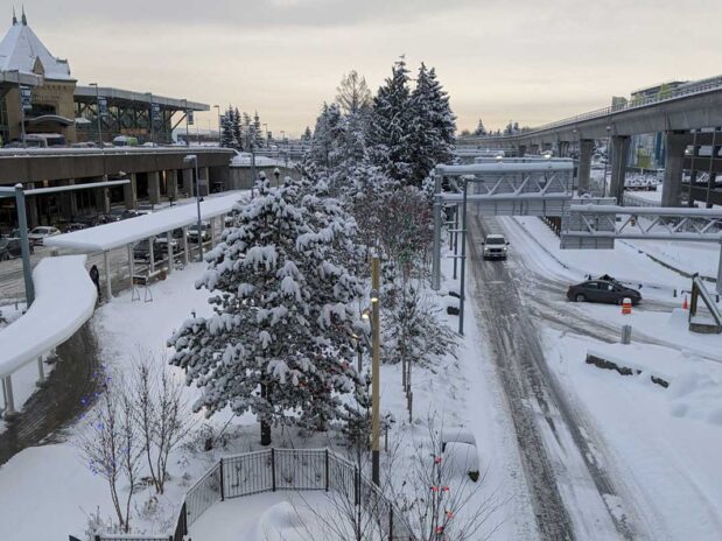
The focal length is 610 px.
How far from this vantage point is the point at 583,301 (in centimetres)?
3373

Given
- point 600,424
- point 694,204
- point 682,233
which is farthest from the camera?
point 694,204

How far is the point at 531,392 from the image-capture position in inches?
833

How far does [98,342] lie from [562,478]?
1700 centimetres

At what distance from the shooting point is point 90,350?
73.0ft

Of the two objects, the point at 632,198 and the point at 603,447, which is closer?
the point at 603,447

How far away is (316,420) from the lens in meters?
15.3

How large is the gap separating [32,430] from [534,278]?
102ft

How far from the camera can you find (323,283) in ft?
48.7

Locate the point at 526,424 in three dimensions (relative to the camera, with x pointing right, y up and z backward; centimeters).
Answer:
(497, -464, -1853)

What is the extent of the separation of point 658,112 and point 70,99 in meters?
68.5

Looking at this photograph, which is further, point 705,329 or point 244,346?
point 705,329

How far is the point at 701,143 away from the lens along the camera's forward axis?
2705 inches

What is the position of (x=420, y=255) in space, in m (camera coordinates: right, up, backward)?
(3.92, 0.97, -40.67)

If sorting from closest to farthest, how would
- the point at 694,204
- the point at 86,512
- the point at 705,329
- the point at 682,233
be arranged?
the point at 86,512
the point at 705,329
the point at 682,233
the point at 694,204

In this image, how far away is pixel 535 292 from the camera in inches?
1420

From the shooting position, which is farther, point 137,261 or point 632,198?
point 632,198

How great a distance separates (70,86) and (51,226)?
3479 cm

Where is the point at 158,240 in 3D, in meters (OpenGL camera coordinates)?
(-14.06, 2.06, -42.28)

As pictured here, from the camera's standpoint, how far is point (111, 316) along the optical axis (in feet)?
86.4

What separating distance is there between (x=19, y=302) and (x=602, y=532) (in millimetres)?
26362

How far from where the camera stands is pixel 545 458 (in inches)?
650

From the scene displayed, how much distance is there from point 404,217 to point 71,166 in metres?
33.2
